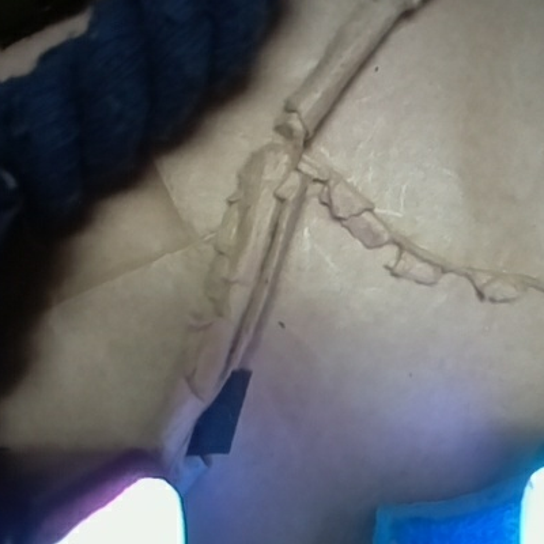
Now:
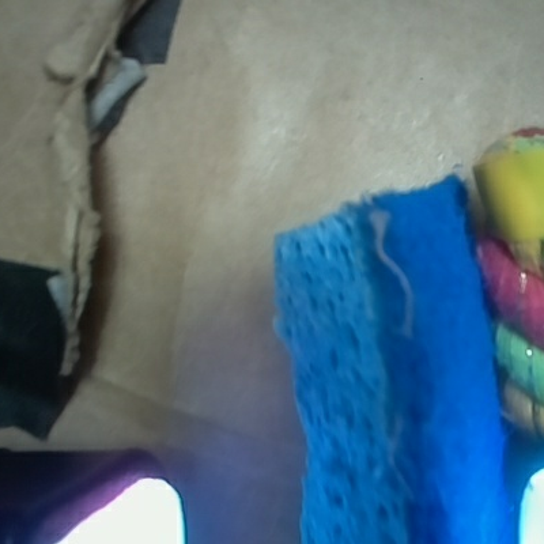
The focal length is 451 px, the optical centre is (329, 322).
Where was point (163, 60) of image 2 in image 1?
[228, 445]
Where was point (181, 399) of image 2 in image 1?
out of view
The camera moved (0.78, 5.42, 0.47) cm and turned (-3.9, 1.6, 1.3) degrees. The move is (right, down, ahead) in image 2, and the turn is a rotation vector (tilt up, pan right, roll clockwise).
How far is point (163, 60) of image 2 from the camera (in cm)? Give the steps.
Same point in image 1: (228, 445)
Lens distortion: too large to triangulate
Depth by eye: about 6.5 cm
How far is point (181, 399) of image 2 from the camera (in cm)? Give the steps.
Same point in image 1: out of view, so can't triangulate
Depth by eye: about 7.1 cm
